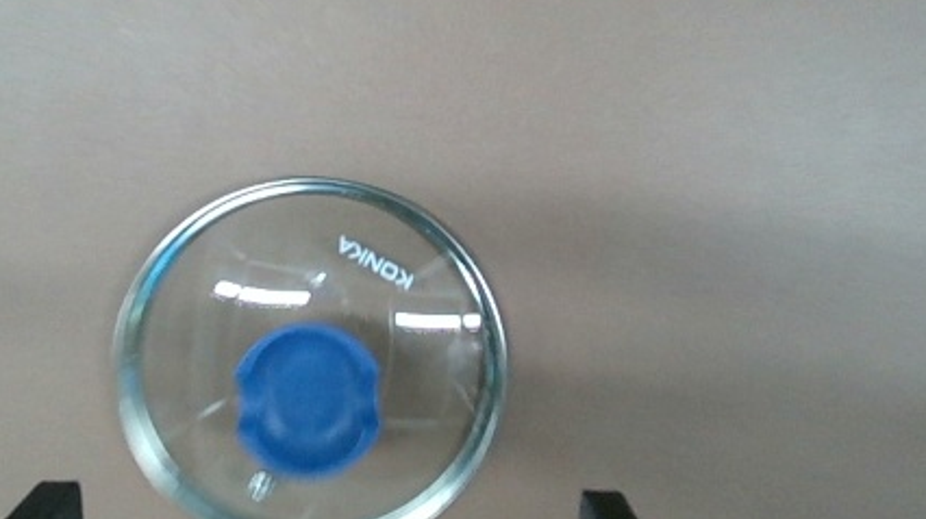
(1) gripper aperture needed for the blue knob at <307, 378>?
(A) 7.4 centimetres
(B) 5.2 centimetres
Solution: (B) 5.2 centimetres
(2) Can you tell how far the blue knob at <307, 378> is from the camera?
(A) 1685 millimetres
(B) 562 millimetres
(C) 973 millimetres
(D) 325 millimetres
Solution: (D) 325 millimetres
